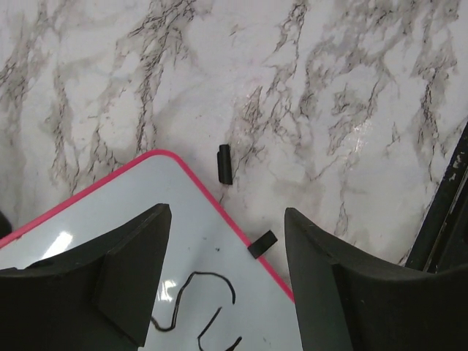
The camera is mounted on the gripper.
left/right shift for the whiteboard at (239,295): Right by 9 mm.
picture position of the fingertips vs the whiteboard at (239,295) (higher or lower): Higher.
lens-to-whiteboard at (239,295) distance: 250 mm.
